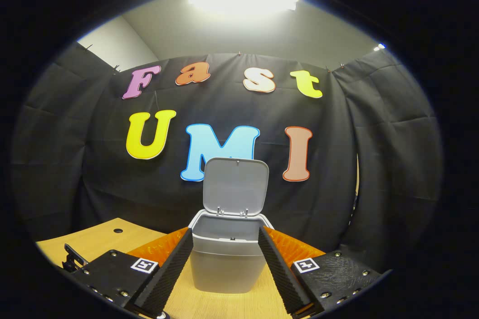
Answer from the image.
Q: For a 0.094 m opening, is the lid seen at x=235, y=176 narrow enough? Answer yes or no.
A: No.
